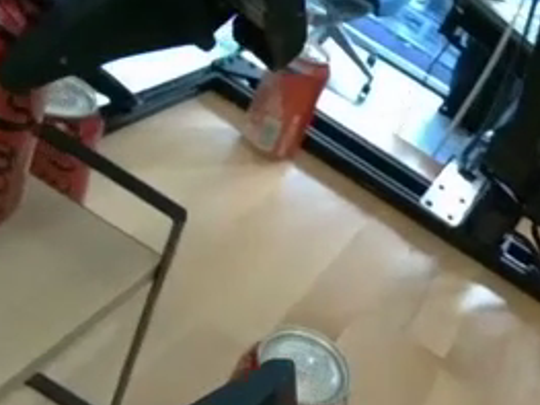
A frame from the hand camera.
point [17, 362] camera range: 11.1 inches
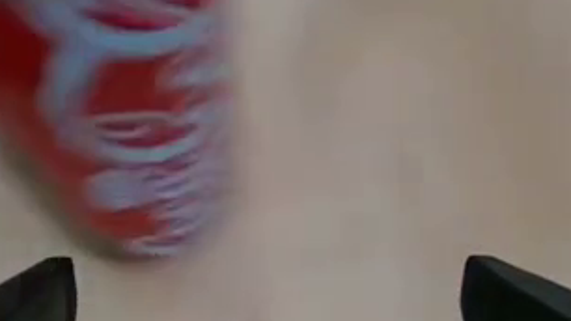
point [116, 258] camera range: 7.3 inches
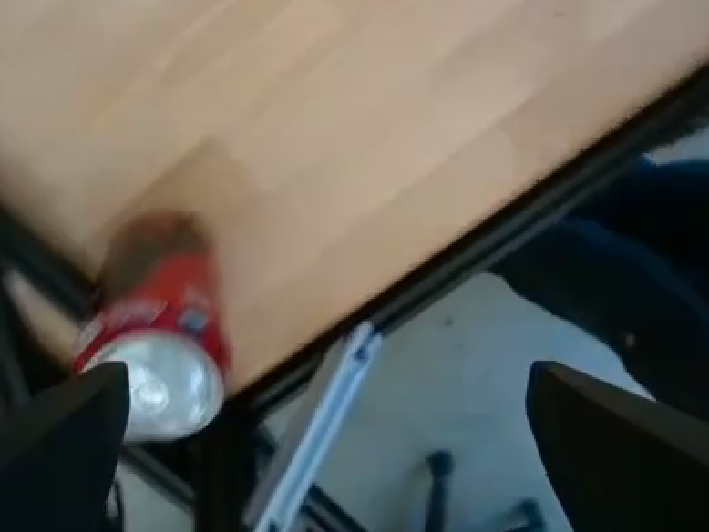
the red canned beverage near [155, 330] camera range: 8.7 inches
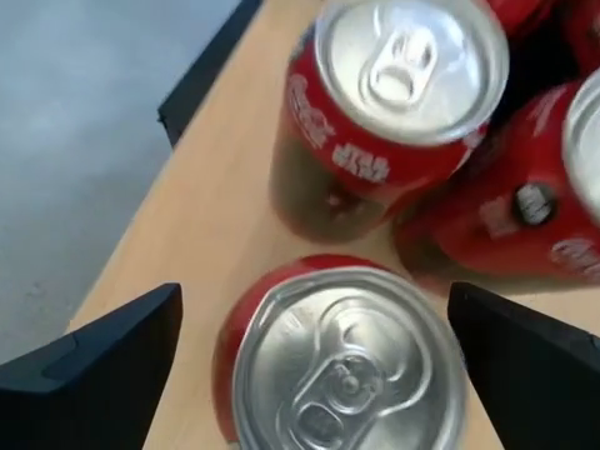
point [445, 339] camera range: 3.7 inches
